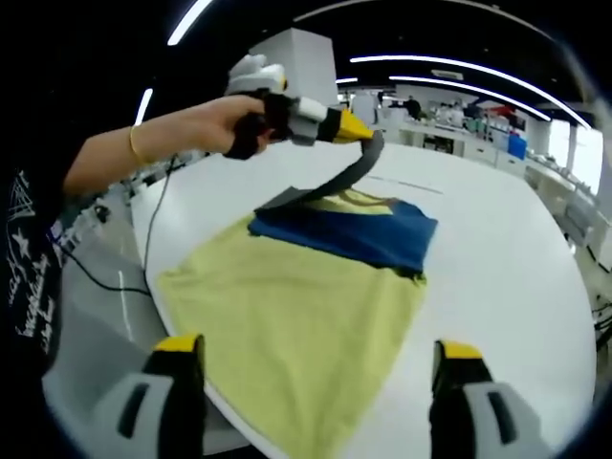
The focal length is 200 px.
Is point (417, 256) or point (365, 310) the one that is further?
point (417, 256)

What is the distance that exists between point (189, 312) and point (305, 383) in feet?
0.594

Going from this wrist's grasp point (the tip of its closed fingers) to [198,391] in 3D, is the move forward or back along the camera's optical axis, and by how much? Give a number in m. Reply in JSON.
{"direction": "back", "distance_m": 0.070}

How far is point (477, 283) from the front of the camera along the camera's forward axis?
189 mm

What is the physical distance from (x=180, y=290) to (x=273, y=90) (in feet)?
1.010

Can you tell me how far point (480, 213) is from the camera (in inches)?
12.52

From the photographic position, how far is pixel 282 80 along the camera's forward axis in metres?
0.190

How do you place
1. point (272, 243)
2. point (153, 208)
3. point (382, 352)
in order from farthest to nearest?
point (153, 208) > point (272, 243) > point (382, 352)

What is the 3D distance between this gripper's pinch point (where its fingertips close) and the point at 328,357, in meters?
0.064

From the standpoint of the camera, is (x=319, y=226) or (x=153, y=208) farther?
(x=153, y=208)

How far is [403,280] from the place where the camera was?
21.9cm

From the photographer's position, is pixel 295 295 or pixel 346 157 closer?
pixel 295 295

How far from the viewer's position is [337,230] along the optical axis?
314mm

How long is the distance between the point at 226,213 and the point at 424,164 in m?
0.645

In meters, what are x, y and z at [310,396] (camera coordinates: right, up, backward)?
(-0.004, -0.133, -0.140)

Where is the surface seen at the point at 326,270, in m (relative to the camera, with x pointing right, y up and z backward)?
(0.015, -0.032, -0.251)

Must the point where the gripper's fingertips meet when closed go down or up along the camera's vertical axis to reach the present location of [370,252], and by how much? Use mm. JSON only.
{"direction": "up", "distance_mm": 44}

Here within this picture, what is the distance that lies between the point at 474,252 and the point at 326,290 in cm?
22.9

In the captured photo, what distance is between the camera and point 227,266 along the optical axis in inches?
11.25

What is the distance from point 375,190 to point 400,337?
0.358m

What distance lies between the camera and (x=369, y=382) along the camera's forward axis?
0.142 metres

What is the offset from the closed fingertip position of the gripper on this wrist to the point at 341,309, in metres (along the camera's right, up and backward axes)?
(0.018, -0.014, -0.079)

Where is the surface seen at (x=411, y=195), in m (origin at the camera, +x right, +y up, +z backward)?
(0.218, 0.110, -0.408)

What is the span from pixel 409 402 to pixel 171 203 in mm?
833

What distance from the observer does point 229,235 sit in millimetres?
347

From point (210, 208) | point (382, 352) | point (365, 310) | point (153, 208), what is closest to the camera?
point (382, 352)

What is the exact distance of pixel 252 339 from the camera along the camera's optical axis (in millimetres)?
190
